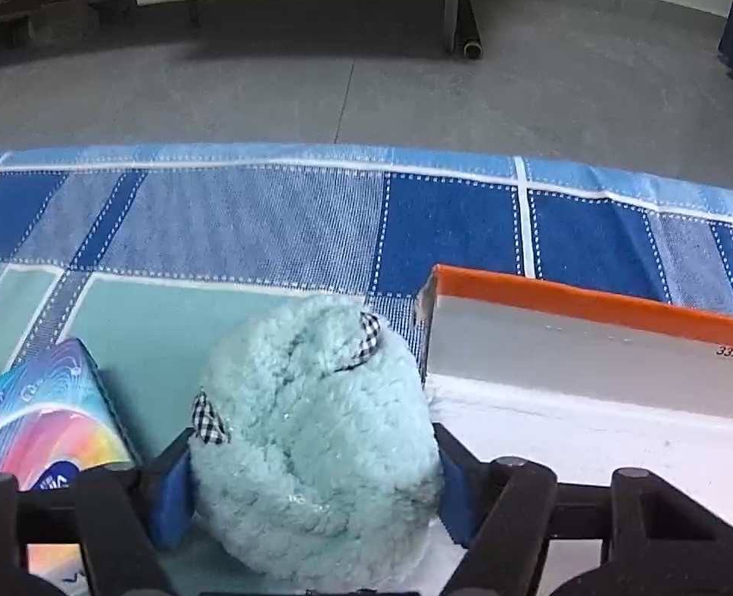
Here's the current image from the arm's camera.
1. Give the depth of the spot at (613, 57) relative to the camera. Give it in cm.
109.3 cm
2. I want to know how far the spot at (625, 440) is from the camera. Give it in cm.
15.9 cm
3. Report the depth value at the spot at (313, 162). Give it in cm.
25.2 cm
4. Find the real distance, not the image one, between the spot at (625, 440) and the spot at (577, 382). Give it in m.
0.025 m
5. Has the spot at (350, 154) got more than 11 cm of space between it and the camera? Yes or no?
yes
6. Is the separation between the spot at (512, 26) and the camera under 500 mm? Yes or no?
no
